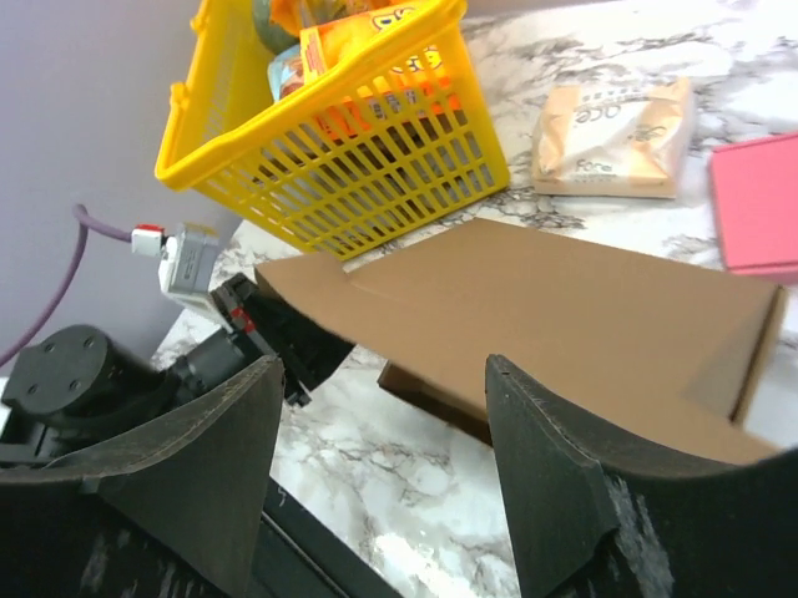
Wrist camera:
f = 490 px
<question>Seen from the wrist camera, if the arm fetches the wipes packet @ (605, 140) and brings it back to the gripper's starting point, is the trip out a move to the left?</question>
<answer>no</answer>
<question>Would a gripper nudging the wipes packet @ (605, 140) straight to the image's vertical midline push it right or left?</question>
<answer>left</answer>
